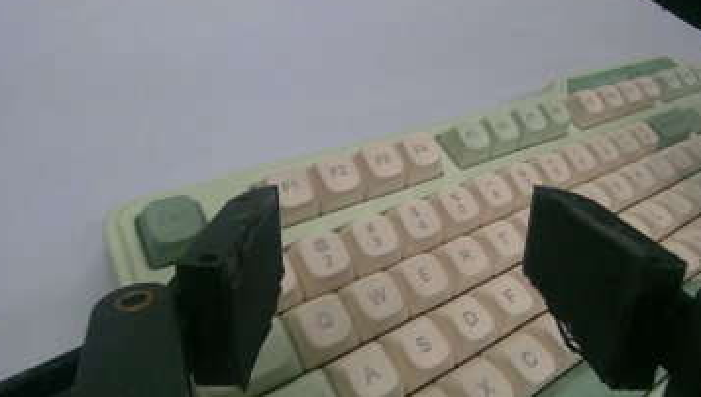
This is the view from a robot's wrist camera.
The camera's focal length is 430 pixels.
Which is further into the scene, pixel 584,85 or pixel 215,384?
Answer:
Pixel 584,85
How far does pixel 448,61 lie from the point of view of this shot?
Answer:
29.5 centimeters
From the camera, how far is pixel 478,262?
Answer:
14.6 centimeters
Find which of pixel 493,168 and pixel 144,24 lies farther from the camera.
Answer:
Pixel 144,24
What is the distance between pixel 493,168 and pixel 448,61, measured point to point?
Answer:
13.8 centimeters
